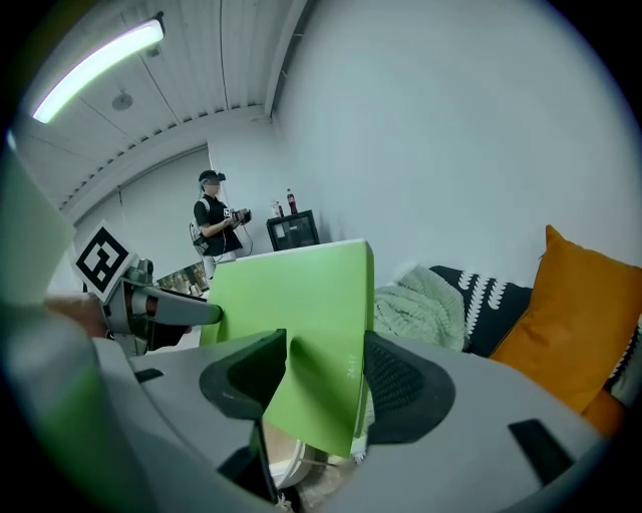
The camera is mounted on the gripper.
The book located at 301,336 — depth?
10.1 cm.
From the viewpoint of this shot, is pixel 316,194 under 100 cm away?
No.
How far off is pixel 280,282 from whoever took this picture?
I'd estimate 11.8 cm.
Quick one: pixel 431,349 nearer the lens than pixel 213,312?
Yes.
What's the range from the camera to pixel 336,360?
Roughly 8.9 cm from the viewpoint.
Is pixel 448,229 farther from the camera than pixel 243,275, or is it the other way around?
Pixel 448,229 sits farther back.
